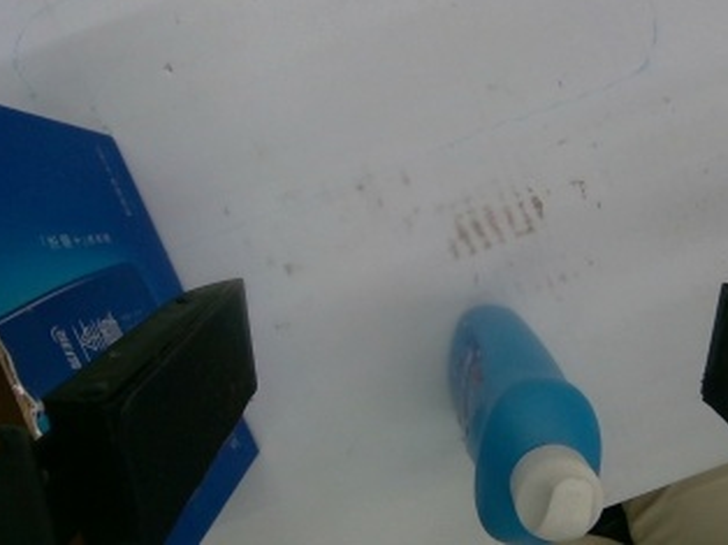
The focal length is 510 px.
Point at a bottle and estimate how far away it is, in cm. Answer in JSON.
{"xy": [527, 418], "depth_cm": 20.0}
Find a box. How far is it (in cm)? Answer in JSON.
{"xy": [56, 274], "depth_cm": 23.2}
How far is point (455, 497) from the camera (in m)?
0.38
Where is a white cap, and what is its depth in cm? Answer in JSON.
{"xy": [557, 492], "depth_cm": 17.2}
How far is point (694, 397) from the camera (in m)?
0.39
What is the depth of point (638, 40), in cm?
34.7
